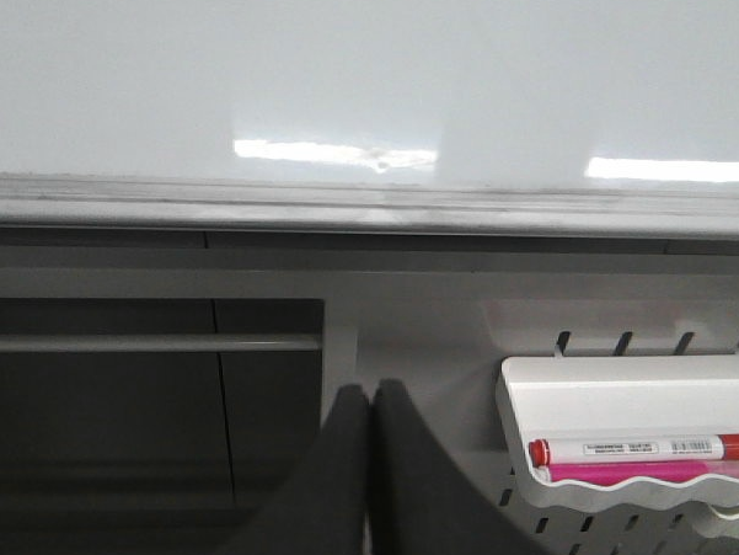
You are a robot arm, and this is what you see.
> Is the rail at pixel (373,209) farther from the camera than the white tray at pixel (638,394)? Format: JSON
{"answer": false}
> Find the depth of the red-capped marker at pixel (648,449). Give it in cm. Format: JSON
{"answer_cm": 34.0}
> Quick check: how far is the red-capped marker at pixel (648,449) from pixel (124,112)? Give it in cm. Format: JSON
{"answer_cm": 31.8}
